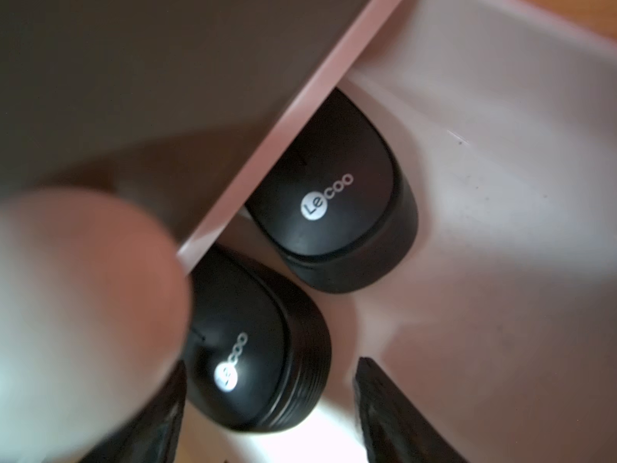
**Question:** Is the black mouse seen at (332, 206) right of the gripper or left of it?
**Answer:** right

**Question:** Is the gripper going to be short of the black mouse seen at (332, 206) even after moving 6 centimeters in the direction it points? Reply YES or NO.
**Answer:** NO

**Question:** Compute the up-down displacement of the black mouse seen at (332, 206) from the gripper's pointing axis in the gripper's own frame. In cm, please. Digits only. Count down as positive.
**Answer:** -4.8

